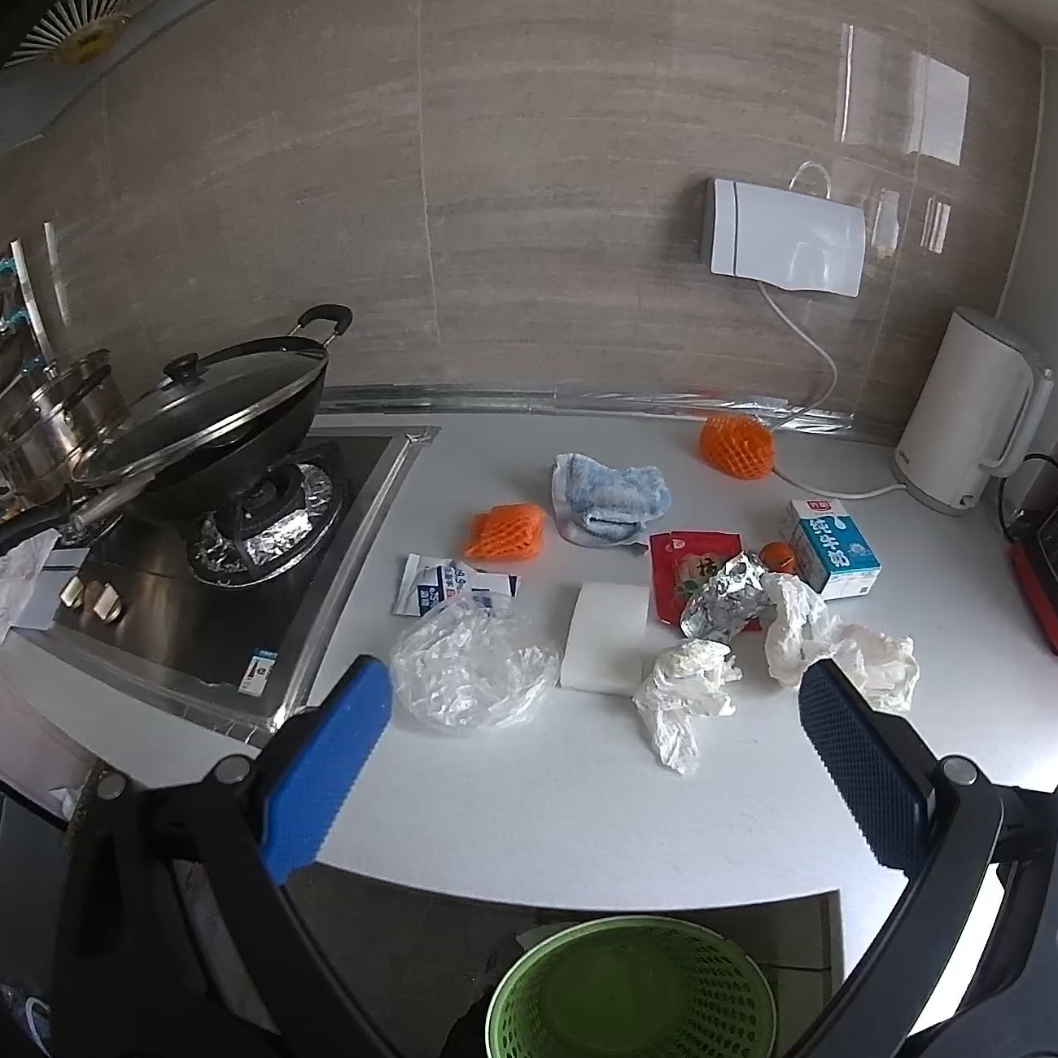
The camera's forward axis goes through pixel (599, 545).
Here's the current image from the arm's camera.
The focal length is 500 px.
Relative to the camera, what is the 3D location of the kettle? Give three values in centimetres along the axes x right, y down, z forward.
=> [46.1, -15.6, 44.5]
